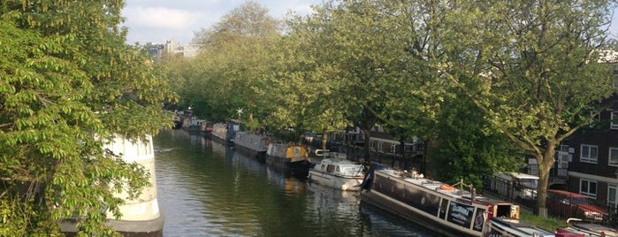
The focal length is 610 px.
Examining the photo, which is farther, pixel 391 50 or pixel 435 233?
pixel 391 50

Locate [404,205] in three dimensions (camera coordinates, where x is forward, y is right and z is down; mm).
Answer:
(36969, 5756, 5250)

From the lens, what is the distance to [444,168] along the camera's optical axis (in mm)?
38188

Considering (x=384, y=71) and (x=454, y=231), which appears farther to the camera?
(x=384, y=71)

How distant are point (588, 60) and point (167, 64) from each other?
69.3 feet

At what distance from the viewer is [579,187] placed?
44.3 metres

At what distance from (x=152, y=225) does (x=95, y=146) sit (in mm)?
11772

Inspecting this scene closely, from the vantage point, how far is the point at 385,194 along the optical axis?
39.9 meters

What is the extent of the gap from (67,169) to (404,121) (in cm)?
2978

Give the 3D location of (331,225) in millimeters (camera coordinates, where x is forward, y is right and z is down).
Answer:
(34844, 1306, 6053)

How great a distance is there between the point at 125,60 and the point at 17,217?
5.51 meters

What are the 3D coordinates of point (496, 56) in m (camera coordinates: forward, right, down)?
(31.92, 9.76, -3.24)

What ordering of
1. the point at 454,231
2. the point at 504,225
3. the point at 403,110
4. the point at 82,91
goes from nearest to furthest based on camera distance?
the point at 82,91 < the point at 504,225 < the point at 454,231 < the point at 403,110

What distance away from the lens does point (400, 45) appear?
4025 cm

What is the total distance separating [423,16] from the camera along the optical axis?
131ft

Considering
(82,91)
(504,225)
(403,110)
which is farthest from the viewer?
(403,110)

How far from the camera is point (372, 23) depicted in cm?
4153

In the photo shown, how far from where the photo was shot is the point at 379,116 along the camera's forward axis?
45.5 m

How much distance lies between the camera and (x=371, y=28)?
43.6 metres

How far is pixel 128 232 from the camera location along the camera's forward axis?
25.3m

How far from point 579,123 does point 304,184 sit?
949 inches

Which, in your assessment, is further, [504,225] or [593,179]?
[593,179]

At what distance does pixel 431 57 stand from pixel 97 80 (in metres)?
24.2
